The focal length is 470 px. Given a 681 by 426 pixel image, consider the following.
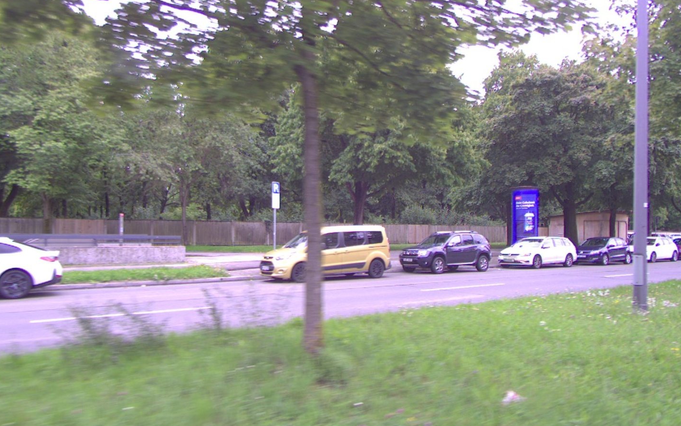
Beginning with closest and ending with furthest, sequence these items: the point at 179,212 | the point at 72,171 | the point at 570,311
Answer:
1. the point at 570,311
2. the point at 72,171
3. the point at 179,212

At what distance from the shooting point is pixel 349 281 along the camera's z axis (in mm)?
13812

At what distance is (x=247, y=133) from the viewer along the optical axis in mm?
29519

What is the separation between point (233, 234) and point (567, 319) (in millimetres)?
31529

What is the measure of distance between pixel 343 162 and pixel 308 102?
2051 cm

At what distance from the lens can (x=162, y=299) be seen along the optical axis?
9.48 metres

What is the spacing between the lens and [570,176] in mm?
33816

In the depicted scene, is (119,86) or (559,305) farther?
(559,305)

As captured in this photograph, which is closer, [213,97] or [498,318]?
[213,97]

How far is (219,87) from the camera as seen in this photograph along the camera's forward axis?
3912 millimetres

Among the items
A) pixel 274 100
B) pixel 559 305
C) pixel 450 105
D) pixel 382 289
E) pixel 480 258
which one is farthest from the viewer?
pixel 480 258

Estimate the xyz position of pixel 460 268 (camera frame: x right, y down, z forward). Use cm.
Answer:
(487, 218, 1970)

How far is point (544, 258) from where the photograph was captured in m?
23.1

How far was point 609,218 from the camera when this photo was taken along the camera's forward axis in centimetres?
4881

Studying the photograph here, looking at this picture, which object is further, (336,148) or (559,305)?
(336,148)

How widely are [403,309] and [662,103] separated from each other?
23.9 feet

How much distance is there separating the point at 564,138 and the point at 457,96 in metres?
30.5

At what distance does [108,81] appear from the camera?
3.85 meters

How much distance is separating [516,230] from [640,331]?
74.9ft

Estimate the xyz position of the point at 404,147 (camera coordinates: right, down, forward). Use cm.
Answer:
(307, -304, 2340)

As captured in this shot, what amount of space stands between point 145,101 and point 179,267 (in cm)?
1254

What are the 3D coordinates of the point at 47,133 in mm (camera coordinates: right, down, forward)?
(-14116, -3702, 21593)

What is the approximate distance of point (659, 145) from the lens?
2814 cm
